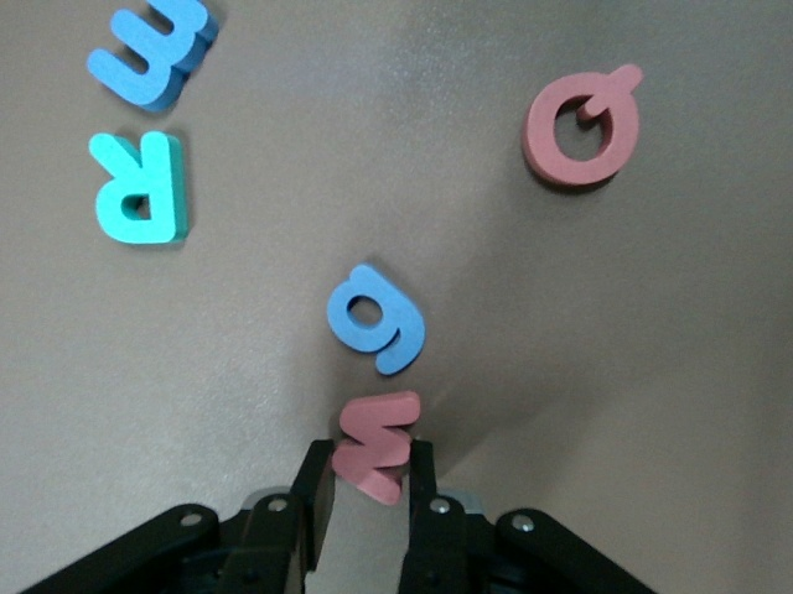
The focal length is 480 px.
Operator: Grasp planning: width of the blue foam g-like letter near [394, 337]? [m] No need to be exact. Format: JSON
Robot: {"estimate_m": 0.02}
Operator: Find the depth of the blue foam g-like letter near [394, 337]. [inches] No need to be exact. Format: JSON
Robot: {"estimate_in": 6}
